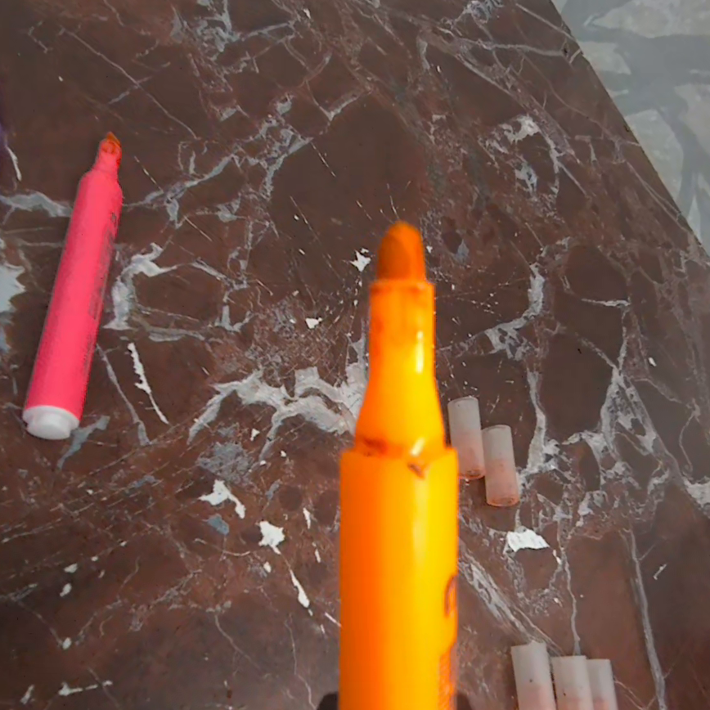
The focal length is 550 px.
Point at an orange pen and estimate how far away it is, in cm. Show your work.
Position in the image: (398, 463)
Endpoints: (339, 563), (456, 564)
Span in pixels = √((456 − 339)² + (564 − 563)²) = 117 px
True span ≈ 1.4 cm
Depth = focal length × true span ÷ span in pixels = 550 × 1.4 ÷ 117 = 6.6 cm
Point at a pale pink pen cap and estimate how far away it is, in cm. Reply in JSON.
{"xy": [529, 657], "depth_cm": 24.1}
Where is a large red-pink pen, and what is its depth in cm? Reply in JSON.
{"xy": [55, 398], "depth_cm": 17.4}
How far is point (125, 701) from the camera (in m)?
0.17
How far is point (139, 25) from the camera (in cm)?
26.3
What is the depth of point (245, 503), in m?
0.21
